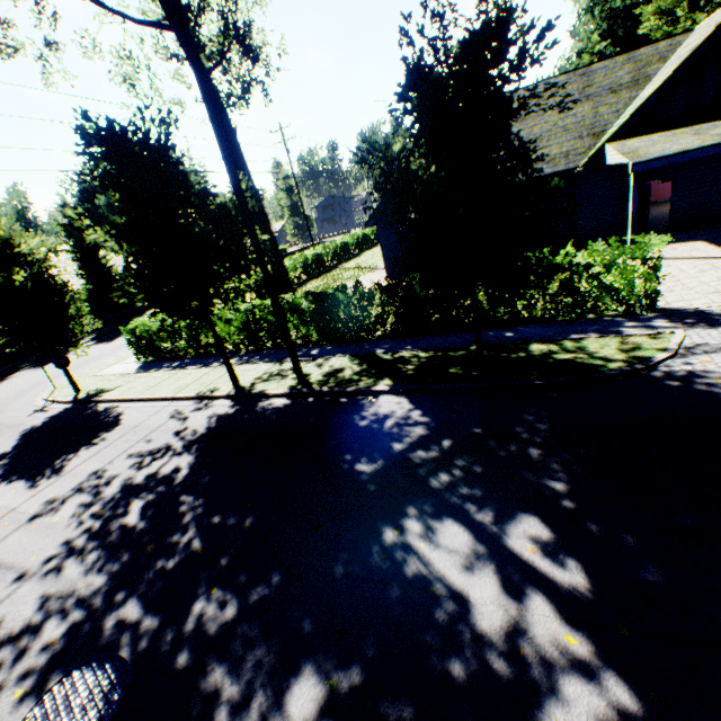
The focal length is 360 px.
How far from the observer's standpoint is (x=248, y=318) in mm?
12961

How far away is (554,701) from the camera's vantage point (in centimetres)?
290

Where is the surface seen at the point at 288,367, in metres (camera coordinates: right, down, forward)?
(-2.20, 0.23, 11.08)

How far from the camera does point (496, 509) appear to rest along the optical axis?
4.71m

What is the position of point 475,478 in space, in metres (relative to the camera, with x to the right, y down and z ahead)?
(1.70, 1.73, 5.29)

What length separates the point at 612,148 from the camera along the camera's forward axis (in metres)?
14.1

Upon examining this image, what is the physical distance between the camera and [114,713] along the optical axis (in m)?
3.56

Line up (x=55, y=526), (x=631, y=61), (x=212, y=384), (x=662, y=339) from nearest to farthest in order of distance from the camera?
(x=55, y=526), (x=662, y=339), (x=212, y=384), (x=631, y=61)

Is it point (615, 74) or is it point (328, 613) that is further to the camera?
point (615, 74)

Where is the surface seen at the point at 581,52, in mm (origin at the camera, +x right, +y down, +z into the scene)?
(30262, -42120, 49281)

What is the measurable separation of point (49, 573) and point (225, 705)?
4129 mm

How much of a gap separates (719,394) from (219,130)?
10278 mm

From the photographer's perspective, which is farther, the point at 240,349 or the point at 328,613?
the point at 240,349

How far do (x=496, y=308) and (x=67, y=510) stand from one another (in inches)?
447

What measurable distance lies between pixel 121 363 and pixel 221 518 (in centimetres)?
1459

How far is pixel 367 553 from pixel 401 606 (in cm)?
80

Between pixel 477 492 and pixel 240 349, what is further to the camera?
pixel 240 349

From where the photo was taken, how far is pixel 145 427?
978cm

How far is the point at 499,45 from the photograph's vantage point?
530 cm

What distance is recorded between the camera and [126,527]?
6.12 m

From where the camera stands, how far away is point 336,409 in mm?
8211

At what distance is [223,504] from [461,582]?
4.03 metres

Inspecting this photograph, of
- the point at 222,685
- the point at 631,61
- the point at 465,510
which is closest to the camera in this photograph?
the point at 222,685
